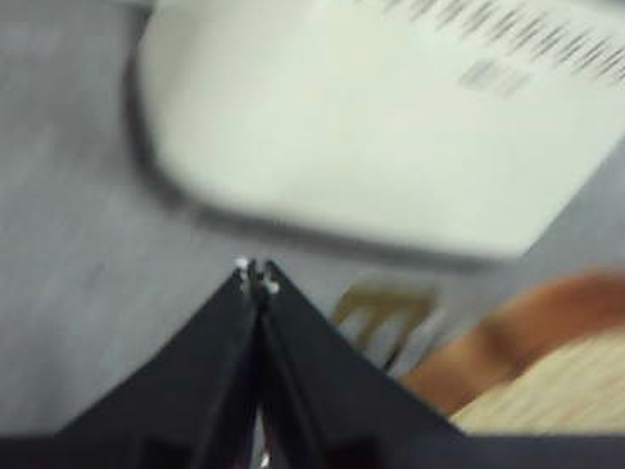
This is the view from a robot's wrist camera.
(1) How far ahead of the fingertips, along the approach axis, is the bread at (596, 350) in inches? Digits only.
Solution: 2.3
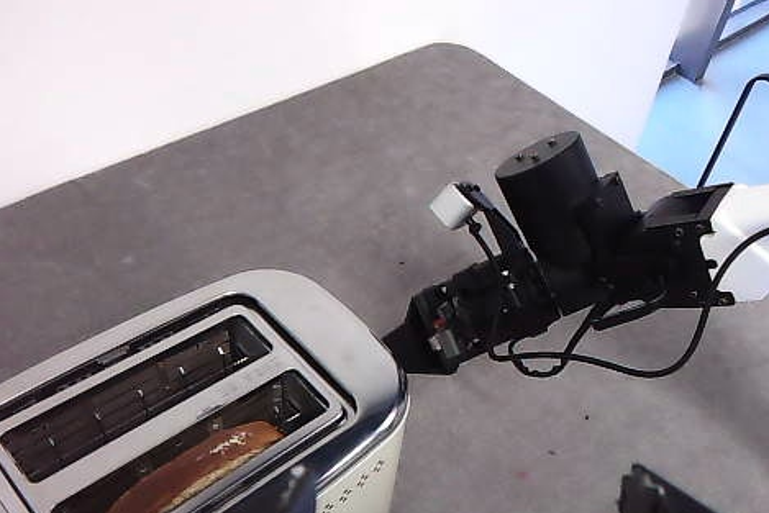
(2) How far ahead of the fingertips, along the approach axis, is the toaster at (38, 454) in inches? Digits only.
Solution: 9.1
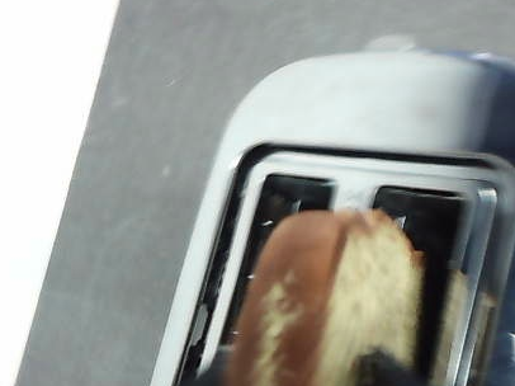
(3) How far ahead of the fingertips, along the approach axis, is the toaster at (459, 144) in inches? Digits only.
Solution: 3.7
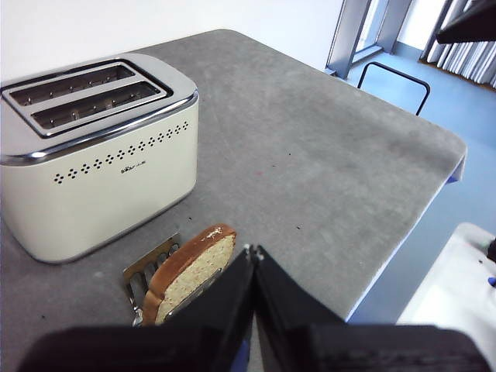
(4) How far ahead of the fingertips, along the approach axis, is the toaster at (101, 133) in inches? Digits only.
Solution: 9.6
